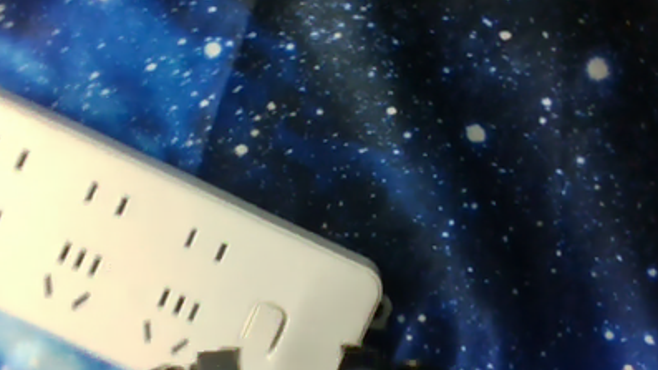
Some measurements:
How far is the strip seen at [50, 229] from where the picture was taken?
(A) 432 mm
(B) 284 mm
(B)
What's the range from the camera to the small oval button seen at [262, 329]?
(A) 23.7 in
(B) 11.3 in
(B)
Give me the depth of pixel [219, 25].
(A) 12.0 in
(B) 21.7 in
(A)
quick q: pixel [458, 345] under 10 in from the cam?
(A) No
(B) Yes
(A)
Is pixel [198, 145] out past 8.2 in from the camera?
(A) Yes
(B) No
(A)
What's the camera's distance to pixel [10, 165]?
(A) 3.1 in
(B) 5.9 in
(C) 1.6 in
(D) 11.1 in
(D)
